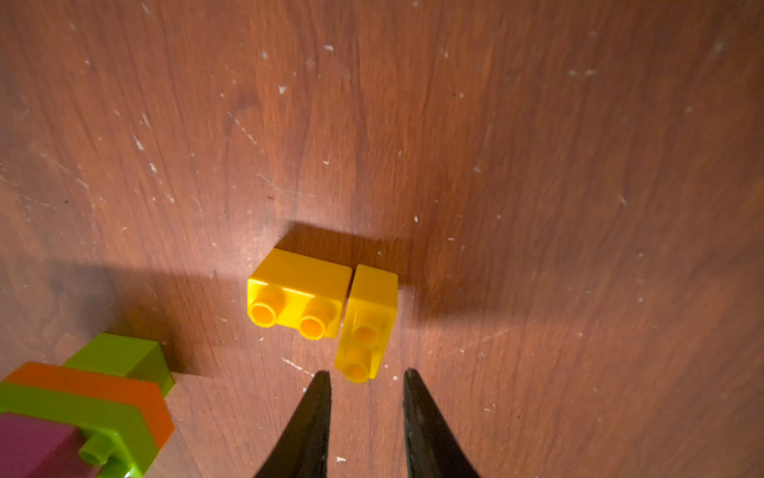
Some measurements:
toward the green toy block seen at (128, 357), the camera-relative depth direction for the yellow lego brick seen at (295, 286): farther
In this photo, the way the green toy block seen at (128, 357) must go, left or right, to reach the yellow lego brick seen at (295, 286) is right.
